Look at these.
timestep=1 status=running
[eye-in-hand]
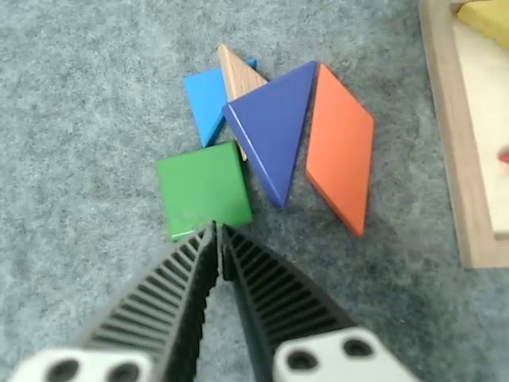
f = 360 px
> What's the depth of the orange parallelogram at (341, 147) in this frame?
The camera is 14.4 cm from the orange parallelogram at (341, 147).
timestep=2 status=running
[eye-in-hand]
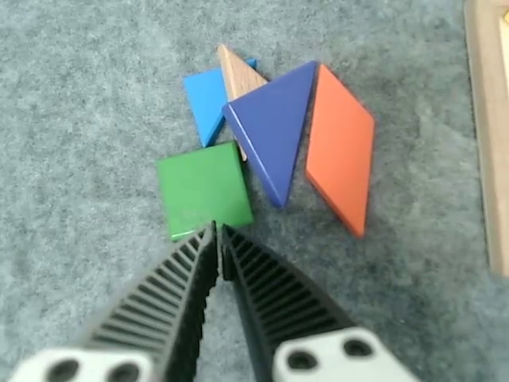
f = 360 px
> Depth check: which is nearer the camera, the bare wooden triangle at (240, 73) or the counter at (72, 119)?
Looks like the bare wooden triangle.
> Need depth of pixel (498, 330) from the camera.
Pixel (498, 330) sits about 13.4 cm away.
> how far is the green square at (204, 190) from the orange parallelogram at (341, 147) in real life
roughly 5.7 cm
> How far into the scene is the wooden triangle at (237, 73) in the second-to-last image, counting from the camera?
The camera is 14.8 cm from the wooden triangle at (237, 73) in the second-to-last image.
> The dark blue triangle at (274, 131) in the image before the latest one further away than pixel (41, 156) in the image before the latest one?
No
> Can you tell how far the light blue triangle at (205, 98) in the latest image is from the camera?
15.7 cm.
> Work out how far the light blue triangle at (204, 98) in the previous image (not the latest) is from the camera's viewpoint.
About 15.7 cm.
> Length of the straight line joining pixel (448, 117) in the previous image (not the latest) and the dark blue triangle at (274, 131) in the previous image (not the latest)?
~7.0 cm
